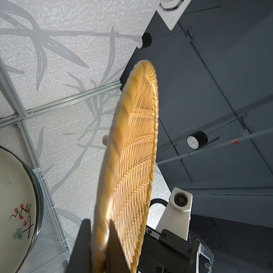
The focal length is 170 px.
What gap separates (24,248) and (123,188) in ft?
0.602

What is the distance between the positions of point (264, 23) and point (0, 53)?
2615mm

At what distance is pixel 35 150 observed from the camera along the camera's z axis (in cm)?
73.2

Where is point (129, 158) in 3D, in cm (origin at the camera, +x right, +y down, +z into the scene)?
(-0.8, 1.9, 15.9)

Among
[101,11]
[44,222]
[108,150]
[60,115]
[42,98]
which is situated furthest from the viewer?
[60,115]

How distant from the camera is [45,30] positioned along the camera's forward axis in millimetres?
436

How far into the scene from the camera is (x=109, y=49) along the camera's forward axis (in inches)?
26.66

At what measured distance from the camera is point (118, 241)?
7.5 centimetres

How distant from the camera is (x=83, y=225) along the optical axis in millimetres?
84

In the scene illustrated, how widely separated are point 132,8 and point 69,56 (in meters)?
0.262

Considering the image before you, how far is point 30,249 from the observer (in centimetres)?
21.2

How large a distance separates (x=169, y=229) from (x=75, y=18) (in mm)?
545

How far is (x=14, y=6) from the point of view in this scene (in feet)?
1.091

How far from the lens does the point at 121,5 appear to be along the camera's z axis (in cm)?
51.8

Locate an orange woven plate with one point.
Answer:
[133,150]

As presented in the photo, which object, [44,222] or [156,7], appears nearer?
[156,7]

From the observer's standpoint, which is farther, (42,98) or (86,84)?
(86,84)

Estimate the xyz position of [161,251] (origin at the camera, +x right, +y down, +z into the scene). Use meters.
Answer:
(0.035, 0.161, 0.274)
